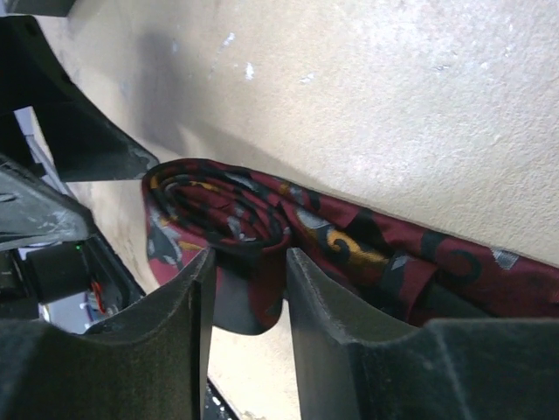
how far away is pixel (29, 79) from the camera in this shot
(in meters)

0.214 m

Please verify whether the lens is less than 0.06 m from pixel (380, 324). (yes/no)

no

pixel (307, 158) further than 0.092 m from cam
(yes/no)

yes

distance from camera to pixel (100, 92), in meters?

0.322 m

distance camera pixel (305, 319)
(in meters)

0.087 m

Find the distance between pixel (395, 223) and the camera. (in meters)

0.138 m

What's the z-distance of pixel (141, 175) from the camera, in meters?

0.228 m

